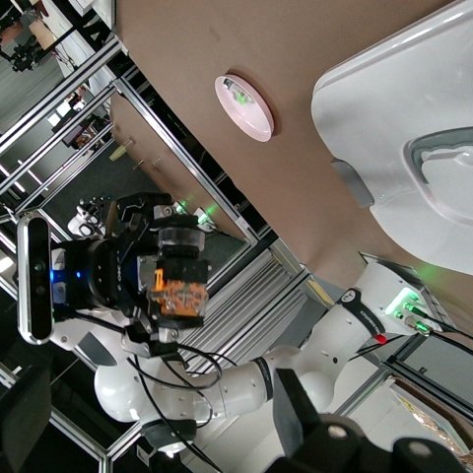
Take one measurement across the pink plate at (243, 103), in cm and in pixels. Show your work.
Real size: about 17.4 cm
Edge pixels: (221, 77), (270, 136)
Size in the image = sqrt((270 - 221)^2 + (136 - 77)^2) = 77 px
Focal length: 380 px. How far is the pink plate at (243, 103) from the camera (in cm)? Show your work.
Distance = focal length * real size / size in the image = 380 * 17.4 / 77 = 85.9 cm
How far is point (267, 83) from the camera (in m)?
0.742
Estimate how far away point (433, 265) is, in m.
0.757
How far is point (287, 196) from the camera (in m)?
1.143
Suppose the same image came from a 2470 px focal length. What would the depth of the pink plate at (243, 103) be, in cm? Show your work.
Distance = focal length * real size / size in the image = 2470 * 17.4 / 77 = 558.2 cm
